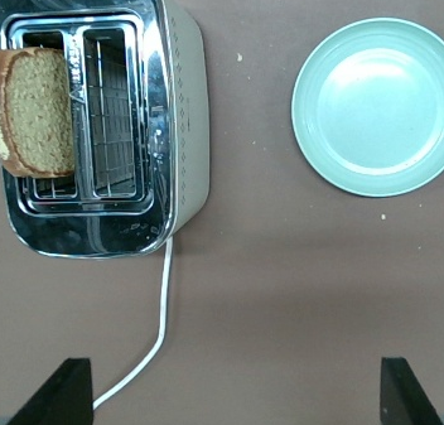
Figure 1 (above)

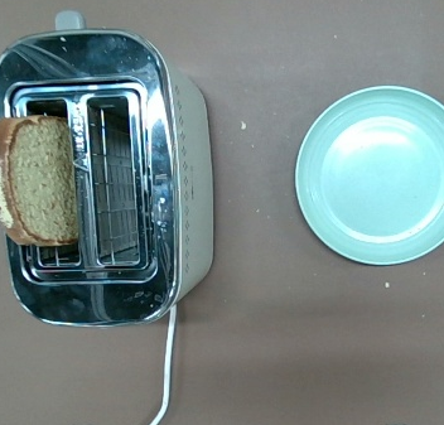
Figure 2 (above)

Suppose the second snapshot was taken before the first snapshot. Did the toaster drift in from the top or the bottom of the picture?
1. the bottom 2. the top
1
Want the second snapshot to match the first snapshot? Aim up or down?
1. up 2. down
2
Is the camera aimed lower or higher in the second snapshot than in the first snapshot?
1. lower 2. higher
2
